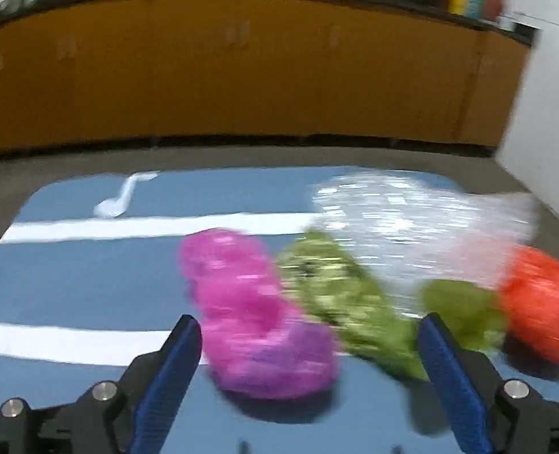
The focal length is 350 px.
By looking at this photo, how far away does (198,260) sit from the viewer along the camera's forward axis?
0.696 feet

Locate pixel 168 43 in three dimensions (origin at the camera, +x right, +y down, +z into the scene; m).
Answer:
(-0.468, -0.746, 1.251)

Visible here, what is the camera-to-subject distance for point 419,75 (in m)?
1.457

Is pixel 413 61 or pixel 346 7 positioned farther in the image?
pixel 413 61

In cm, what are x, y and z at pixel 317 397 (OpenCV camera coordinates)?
(2.1, 10.1, 18.9)

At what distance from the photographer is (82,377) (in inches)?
7.19

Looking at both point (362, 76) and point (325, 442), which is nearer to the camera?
point (325, 442)

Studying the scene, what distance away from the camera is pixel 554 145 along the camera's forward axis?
4.372ft

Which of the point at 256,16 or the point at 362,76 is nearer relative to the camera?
the point at 256,16

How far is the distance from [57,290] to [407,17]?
5.272 ft

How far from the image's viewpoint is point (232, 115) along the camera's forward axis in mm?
1495

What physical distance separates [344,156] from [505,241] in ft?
4.732

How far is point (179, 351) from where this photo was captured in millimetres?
93

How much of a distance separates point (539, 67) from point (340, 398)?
1.997 m

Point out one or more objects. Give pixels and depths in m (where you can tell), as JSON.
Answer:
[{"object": "green plastic bag", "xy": [348, 299], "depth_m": 0.227}, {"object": "clear crinkled plastic bag", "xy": [405, 219]}, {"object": "bright pink plastic bag", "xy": [250, 316], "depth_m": 0.180}, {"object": "orange-red plastic bag", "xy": [542, 305], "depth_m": 0.186}]

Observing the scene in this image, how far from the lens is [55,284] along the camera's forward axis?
0.789ft

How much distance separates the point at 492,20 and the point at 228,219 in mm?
2105

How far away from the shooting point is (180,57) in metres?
1.296
